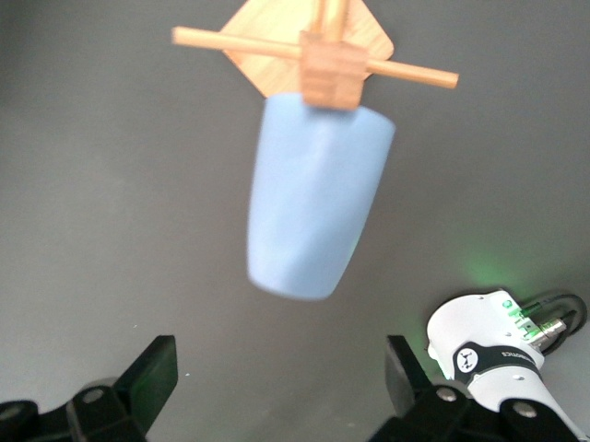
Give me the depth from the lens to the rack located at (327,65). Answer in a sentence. The rack located at (327,65) lies at roughly 15.4 cm from the camera.
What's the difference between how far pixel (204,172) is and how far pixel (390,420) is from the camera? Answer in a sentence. Pixel (204,172) is more remote from the camera than pixel (390,420) by 43.8 cm.
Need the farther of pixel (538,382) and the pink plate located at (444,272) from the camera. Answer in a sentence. This image doesn't seem to have a pink plate in it.
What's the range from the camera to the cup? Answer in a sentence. The z-distance from the camera to the cup is 17.9 cm.
